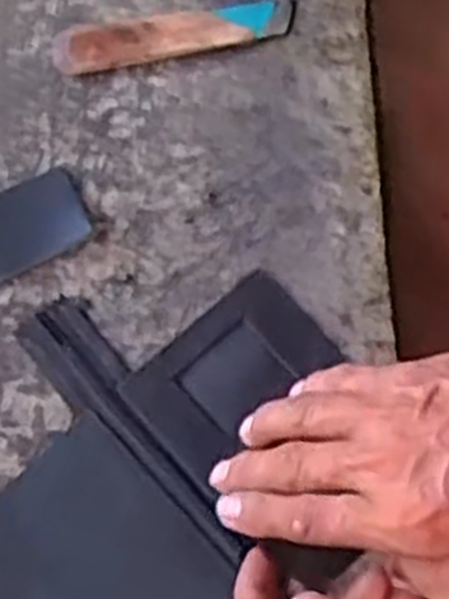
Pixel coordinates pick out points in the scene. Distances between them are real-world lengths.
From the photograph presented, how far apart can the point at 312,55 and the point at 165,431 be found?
219 mm

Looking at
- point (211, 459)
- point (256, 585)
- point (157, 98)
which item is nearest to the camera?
point (256, 585)

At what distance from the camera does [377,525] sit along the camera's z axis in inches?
15.62

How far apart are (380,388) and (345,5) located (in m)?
0.243

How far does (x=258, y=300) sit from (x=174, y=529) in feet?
0.366

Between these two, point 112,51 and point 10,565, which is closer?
point 10,565

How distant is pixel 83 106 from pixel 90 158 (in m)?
0.031

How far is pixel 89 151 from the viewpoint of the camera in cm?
52.7

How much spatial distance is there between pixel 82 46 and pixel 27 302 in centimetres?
14.6

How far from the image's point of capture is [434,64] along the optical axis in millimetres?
1400

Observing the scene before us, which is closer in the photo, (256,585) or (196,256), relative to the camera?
(256,585)

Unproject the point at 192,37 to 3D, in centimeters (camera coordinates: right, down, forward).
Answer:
(-1.8, -14.3, 53.8)

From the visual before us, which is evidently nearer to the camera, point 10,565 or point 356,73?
point 10,565

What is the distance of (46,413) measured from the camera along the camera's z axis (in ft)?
1.589

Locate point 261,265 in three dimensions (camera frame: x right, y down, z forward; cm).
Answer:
(1.9, -1.8, 50.8)

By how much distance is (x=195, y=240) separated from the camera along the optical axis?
1.682 feet

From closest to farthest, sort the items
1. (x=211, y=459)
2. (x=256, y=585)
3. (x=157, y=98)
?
1. (x=256, y=585)
2. (x=211, y=459)
3. (x=157, y=98)

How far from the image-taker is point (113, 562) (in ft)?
1.525

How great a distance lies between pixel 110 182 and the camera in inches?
20.51

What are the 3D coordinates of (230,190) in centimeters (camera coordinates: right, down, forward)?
(0.3, -5.7, 51.9)

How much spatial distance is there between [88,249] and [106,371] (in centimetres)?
6.3

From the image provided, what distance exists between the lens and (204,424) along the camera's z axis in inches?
19.02

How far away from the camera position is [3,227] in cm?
50.7
